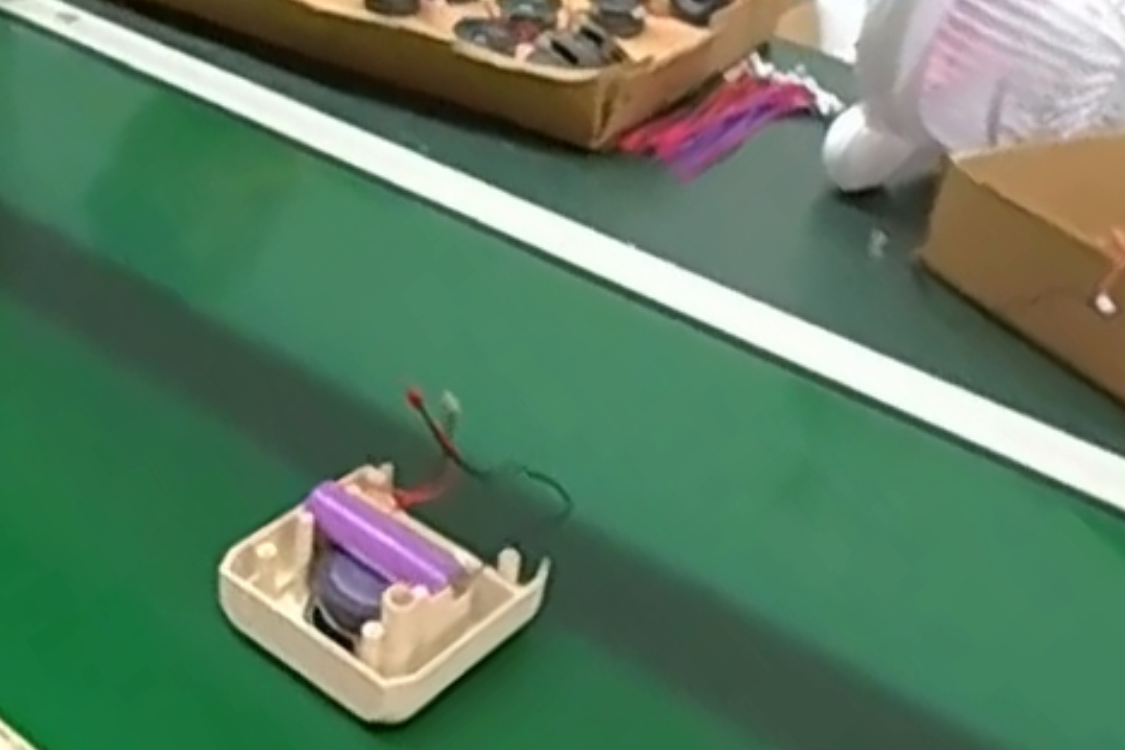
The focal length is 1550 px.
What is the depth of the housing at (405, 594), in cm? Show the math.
Edge pixels: (278, 516), (483, 662)
True size ≈ 9.1 cm
Apparent size = √((483 − 278)² + (662 − 516)²) = 252 px
Distance = focal length × true size / apparent size = 1550 × 9.1 / 252 = 56.0 cm
